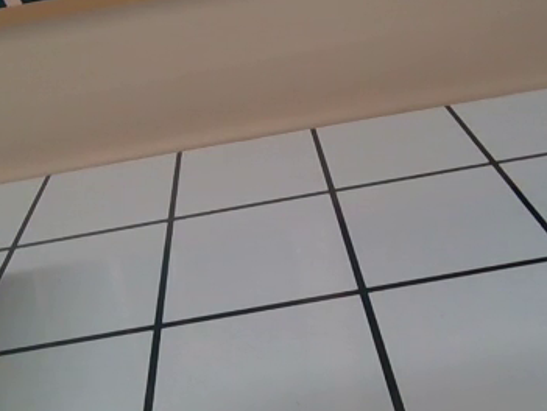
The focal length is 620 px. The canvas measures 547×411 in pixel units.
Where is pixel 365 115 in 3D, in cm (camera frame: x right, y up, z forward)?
(7.1, 6.8, 48.5)

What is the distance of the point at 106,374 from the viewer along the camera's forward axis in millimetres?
270

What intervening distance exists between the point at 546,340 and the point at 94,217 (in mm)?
278

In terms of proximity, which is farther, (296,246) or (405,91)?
(405,91)

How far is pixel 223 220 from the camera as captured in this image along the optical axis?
371 mm

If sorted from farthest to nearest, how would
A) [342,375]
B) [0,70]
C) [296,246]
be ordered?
[0,70] > [296,246] > [342,375]

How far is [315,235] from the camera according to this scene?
1.115 ft

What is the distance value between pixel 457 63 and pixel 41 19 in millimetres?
303

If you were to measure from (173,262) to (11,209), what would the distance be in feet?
0.514

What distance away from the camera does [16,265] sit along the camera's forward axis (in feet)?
1.194

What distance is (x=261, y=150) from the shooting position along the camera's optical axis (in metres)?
0.447

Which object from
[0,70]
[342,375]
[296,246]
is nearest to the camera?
[342,375]

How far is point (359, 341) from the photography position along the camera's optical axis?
0.263 metres

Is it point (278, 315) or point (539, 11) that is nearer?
point (278, 315)

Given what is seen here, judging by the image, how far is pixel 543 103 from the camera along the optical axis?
43.9 cm

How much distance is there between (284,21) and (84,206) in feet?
0.632

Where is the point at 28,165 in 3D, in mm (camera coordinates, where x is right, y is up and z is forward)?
(-188, 30, 482)

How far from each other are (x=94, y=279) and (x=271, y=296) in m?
0.105

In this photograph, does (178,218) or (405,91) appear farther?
(405,91)

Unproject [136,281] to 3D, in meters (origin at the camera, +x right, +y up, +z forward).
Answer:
(-0.074, -0.041, 0.330)

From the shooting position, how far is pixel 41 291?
33.6 centimetres

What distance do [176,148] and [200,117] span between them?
0.101ft

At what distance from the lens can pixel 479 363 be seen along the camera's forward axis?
0.791 feet
